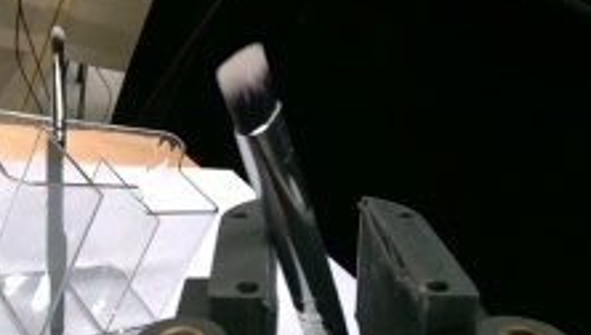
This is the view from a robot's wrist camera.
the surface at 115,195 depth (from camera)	0.25 m
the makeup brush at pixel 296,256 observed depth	0.09 m
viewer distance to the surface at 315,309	0.09 m
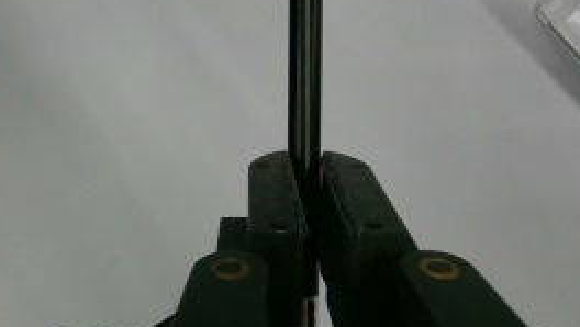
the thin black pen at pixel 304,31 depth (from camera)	0.09 m
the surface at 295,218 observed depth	0.08 m
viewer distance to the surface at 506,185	0.23 m
